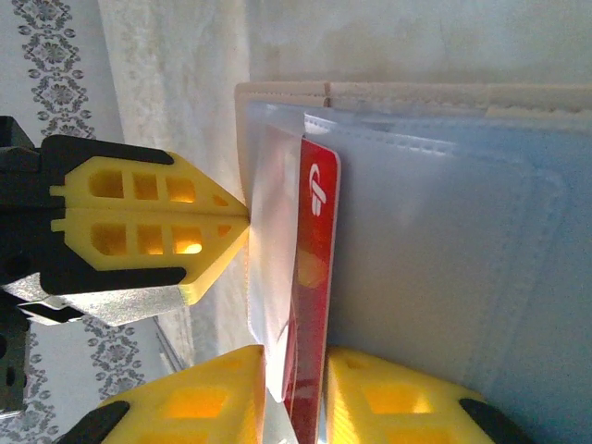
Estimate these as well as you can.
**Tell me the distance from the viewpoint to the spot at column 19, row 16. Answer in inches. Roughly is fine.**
20 inches.

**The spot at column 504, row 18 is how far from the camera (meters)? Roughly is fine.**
0.06 meters.

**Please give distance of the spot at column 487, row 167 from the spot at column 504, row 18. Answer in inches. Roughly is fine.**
1 inch.

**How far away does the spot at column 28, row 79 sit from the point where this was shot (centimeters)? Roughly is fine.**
52 centimeters.

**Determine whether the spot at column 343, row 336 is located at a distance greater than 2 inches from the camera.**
Yes.

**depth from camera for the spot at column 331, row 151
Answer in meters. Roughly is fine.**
0.08 meters.

